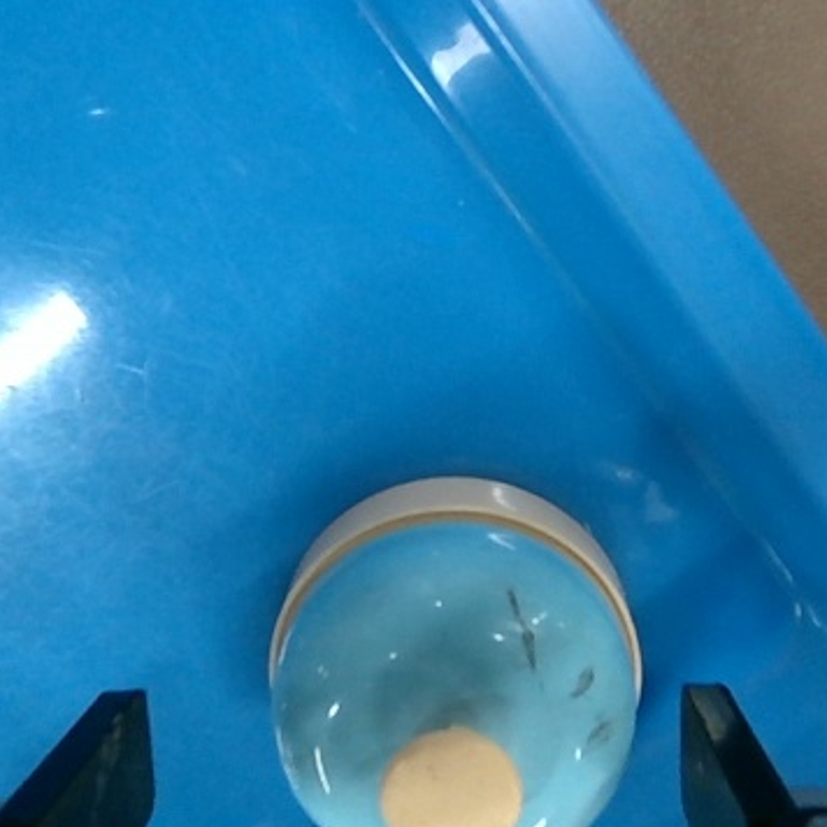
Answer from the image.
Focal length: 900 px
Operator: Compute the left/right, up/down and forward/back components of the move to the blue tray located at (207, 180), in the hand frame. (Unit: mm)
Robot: Left: 33 millimeters, up: 93 millimeters, back: 7 millimeters
